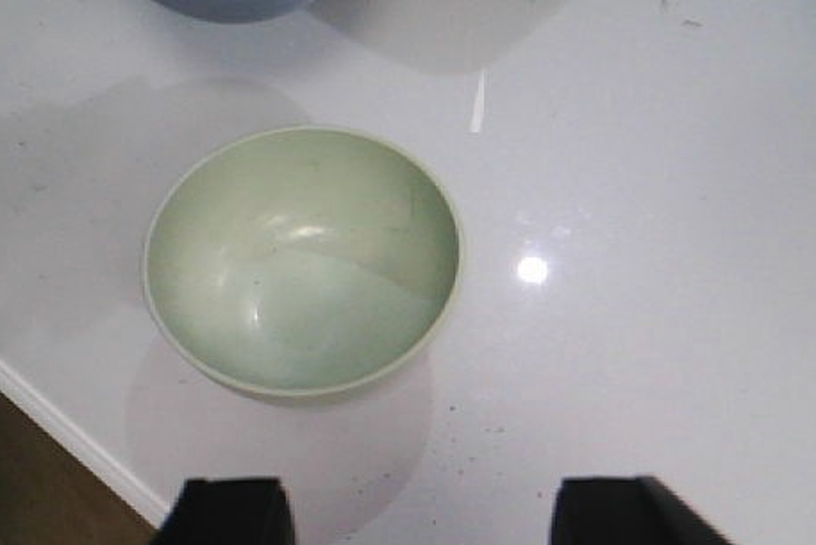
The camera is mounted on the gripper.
Operator: For my lab report, what is the width of the green bowl?
A: 574 mm
B: 61 mm
C: 271 mm
D: 128 mm
Robot: D
Operator: In this picture, how far from the camera is the green bowl?
A: 411 mm
B: 219 mm
Robot: A
